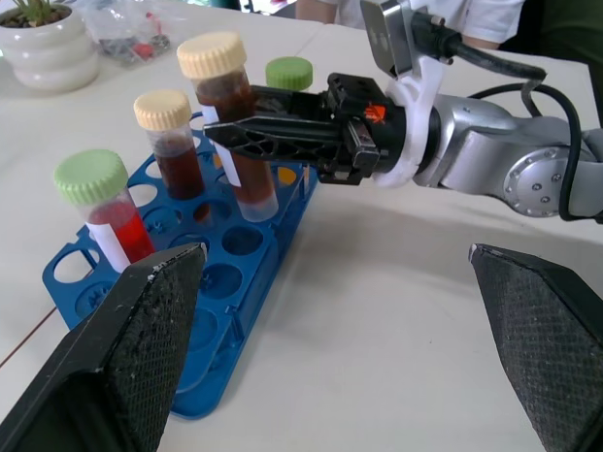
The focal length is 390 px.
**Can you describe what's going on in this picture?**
A robot arm with a black gripper is holding a capped tube of dark liquid at a blue rack on a pale surface. Other capped tubes are in or near the rack, and a potted plant and a clear plastic bag sit in the background. Part of a person is visible at the top, and the dark fingers of another gripper show at the bottom left and right.

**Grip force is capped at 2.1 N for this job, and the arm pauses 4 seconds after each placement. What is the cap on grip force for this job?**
2.1 N

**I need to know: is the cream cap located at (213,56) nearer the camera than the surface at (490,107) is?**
yes

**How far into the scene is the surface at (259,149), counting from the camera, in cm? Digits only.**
22.3

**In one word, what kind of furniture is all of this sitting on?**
Table

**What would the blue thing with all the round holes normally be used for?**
It is a rack used to hold tubes upright.

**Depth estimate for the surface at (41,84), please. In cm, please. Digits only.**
47.7

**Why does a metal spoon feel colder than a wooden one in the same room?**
Metal conducts heat away from your hand faster than wood does.

